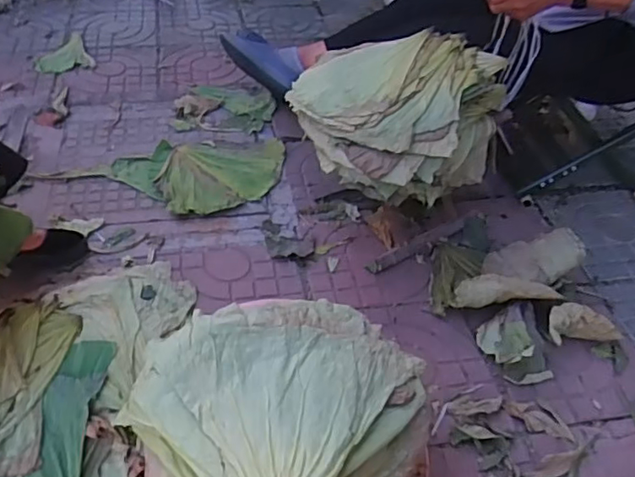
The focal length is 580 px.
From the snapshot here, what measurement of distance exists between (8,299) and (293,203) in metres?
0.668

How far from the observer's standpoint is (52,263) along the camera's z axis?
1240 mm

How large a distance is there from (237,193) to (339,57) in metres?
0.430

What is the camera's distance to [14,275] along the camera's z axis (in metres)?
1.195

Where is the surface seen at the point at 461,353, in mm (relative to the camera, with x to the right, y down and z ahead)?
(276, 220, 1118)

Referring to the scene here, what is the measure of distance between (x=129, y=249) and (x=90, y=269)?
9.8 cm

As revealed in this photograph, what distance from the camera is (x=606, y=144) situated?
1448 mm

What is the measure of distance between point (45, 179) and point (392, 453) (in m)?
1.151

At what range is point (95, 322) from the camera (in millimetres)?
1038

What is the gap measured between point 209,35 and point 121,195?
95.0 cm

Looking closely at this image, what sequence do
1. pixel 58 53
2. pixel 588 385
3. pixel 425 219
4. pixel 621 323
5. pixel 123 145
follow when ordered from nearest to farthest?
pixel 588 385
pixel 621 323
pixel 425 219
pixel 123 145
pixel 58 53

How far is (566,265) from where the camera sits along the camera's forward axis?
115.1cm

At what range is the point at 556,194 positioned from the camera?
1.552 metres

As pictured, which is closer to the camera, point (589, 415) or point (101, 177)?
point (589, 415)

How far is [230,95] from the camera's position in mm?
1798

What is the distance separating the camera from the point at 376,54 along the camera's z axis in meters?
1.202

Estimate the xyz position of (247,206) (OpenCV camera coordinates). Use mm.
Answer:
(-173, -79, 1427)

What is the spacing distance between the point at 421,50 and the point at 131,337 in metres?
0.783

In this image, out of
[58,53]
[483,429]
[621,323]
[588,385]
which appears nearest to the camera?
[483,429]

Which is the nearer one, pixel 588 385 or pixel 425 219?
pixel 588 385

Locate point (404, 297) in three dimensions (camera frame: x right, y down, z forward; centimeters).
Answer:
(18.1, 12.3, 121.7)

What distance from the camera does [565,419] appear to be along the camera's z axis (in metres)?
1.038

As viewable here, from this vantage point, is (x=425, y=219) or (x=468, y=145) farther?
(x=425, y=219)
